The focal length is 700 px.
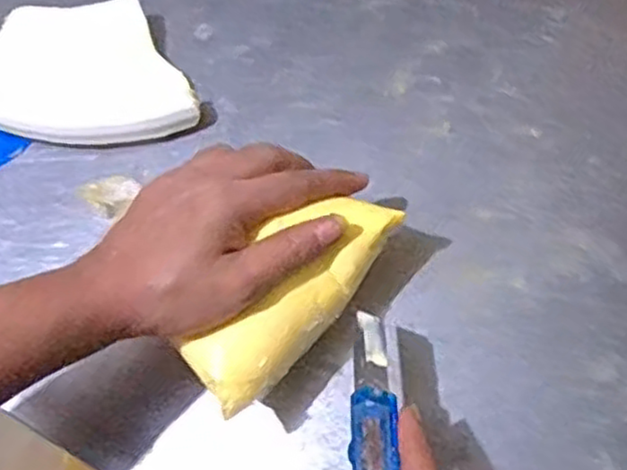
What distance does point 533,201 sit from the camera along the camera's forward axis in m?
0.412

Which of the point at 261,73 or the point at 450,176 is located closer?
the point at 450,176

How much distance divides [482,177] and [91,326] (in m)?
0.238

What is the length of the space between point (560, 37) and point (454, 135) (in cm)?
10.3

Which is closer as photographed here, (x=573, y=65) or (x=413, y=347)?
(x=413, y=347)

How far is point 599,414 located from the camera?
0.357 metres

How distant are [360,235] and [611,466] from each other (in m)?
0.181

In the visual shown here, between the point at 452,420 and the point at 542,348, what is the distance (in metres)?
0.065

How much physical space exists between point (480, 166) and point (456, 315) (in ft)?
0.317

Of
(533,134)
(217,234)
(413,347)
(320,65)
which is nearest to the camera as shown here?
(217,234)

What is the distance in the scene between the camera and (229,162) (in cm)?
36.9

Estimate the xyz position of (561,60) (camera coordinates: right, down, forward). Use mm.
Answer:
(164, -113, 456)

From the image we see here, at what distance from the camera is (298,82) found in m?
0.478

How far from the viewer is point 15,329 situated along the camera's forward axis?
316 mm

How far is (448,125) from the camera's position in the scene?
44.6cm

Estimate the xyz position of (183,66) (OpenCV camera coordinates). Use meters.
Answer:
(-0.081, -0.108, 0.490)

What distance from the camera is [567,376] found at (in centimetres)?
36.8

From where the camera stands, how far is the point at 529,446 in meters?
0.358

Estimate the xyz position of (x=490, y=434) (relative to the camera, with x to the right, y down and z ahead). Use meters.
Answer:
(0.098, 0.109, 0.365)

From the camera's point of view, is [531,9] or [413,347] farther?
[531,9]

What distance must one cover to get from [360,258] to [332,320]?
37 mm

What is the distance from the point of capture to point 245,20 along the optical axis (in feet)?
1.657

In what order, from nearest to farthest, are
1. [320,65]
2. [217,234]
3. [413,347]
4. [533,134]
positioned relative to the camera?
[217,234]
[413,347]
[533,134]
[320,65]
